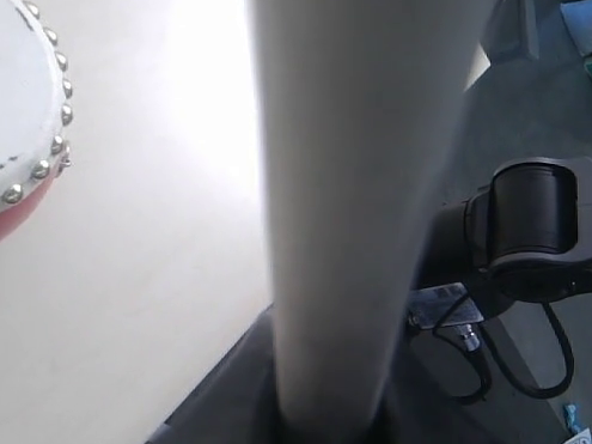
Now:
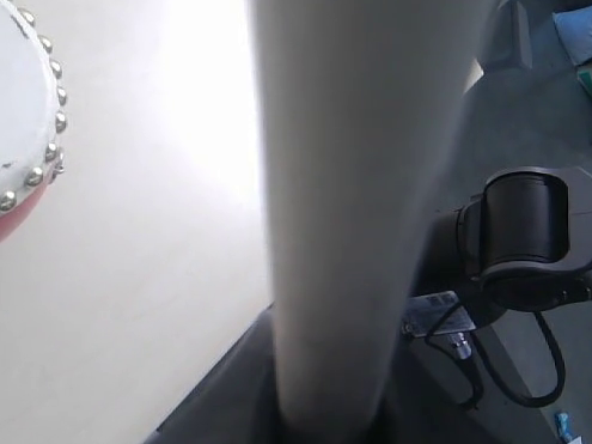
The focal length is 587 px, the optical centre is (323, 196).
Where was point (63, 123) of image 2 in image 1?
[69, 116]
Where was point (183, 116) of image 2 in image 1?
[189, 109]
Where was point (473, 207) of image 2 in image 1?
[480, 198]
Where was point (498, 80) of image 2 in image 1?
[504, 71]
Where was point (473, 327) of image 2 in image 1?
[480, 318]
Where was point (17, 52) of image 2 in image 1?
[22, 44]
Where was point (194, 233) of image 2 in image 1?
[200, 227]
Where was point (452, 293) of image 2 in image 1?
[460, 285]
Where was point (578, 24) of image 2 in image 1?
[585, 14]
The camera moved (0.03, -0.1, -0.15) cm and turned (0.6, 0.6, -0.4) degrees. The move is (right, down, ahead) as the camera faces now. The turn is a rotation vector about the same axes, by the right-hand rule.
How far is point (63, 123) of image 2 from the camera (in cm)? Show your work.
Match in image 1: (69, 116)
Lens distortion: small
Without the rotation = (69, 116) rotated by (-0.6, -0.6, 0.4) degrees = (63, 120)
Shift in y = 120 - 123 = -3 px, too small to triangulate
Depth by eye ≈ 25.5 cm
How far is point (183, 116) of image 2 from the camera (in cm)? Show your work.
Match in image 1: (189, 109)
Lens distortion: small
Without the rotation = (189, 109) rotated by (-0.6, -0.6, 0.4) degrees = (183, 114)
Shift in y = 114 - 116 = -2 px, too small to triangulate
Depth by eye ≈ 43.1 cm
